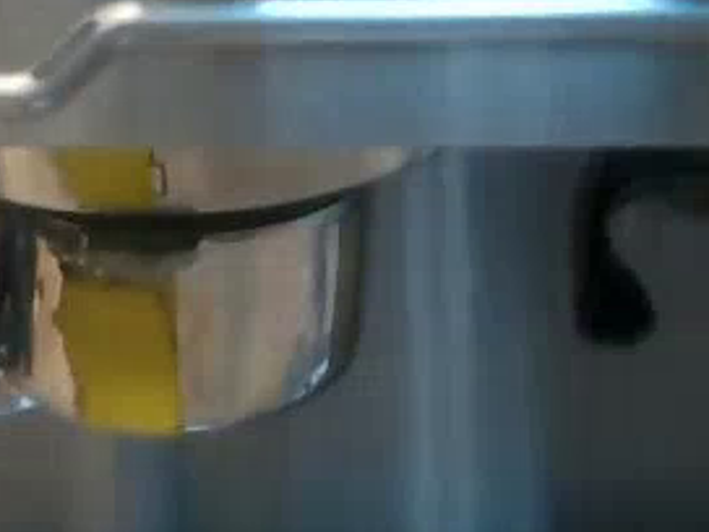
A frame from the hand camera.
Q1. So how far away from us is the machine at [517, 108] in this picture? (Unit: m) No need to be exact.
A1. 0.17 m

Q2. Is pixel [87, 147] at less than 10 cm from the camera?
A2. no

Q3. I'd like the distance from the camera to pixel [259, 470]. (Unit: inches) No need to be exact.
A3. 13 in

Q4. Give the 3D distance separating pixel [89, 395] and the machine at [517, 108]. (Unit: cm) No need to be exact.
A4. 9 cm

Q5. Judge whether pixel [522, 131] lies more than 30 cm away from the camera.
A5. no

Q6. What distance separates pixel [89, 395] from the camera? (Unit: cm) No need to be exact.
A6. 23 cm

